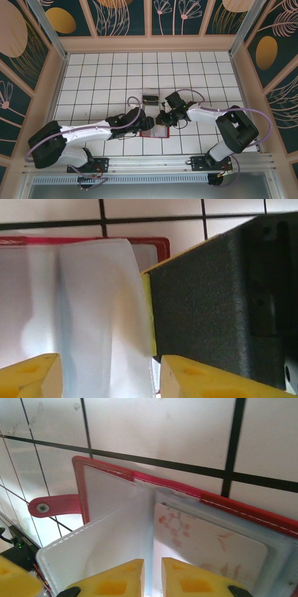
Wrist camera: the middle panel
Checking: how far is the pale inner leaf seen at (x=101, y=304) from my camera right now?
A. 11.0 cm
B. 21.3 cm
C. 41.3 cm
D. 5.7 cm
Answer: A. 11.0 cm
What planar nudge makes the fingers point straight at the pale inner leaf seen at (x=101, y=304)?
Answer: Left: 0.3 cm, then up: 0.9 cm.
